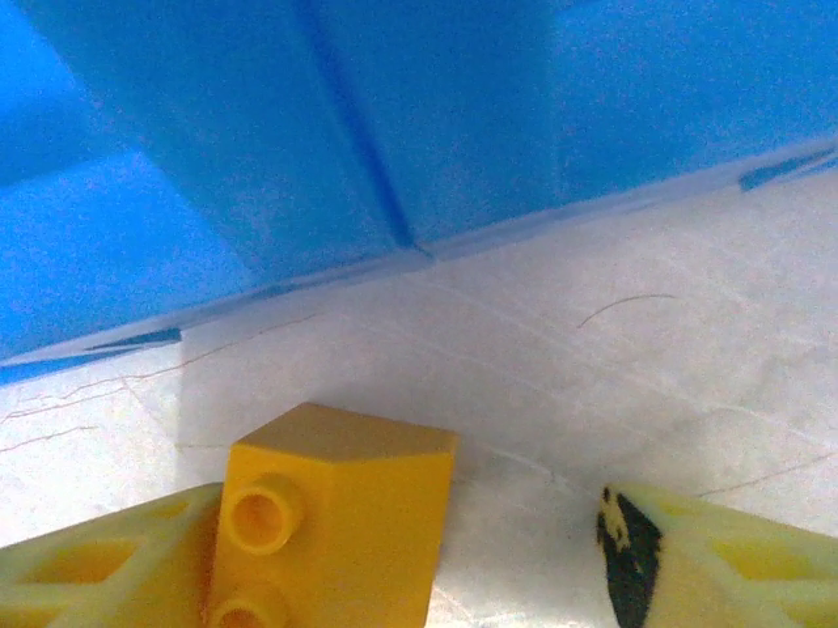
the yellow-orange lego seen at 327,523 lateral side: left
